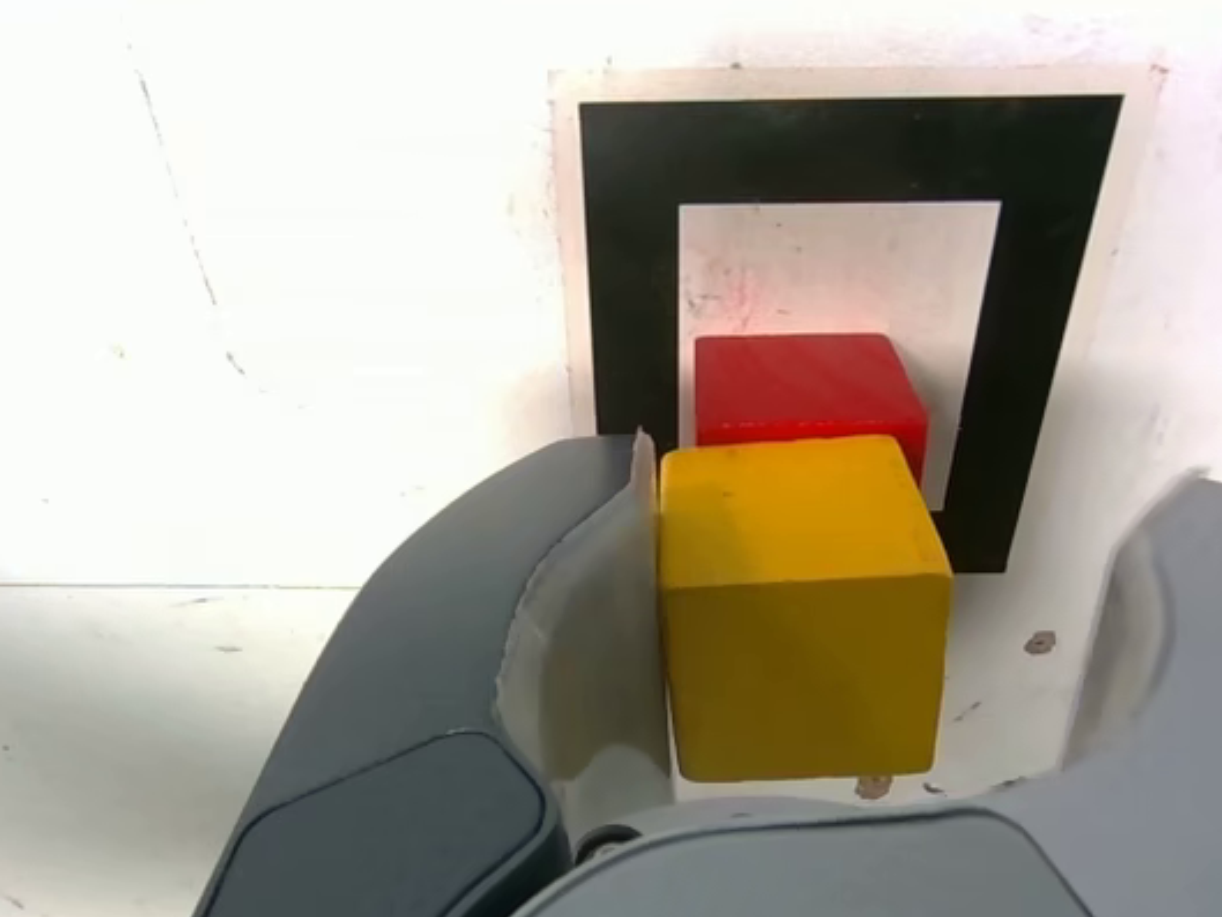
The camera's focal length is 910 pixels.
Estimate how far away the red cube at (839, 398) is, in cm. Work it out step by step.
Physical size ≈ 4.4 cm
Edges: (693, 372), (927, 414)
Size in the image = √((927 − 693)² + (414 − 372)²) = 238 px
Distance from the camera = focal length × physical size / size in the image = 910 × 4.4 / 238 = 16.8 cm
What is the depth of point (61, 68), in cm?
16.1
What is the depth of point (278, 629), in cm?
23.3
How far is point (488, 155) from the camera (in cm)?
16.8
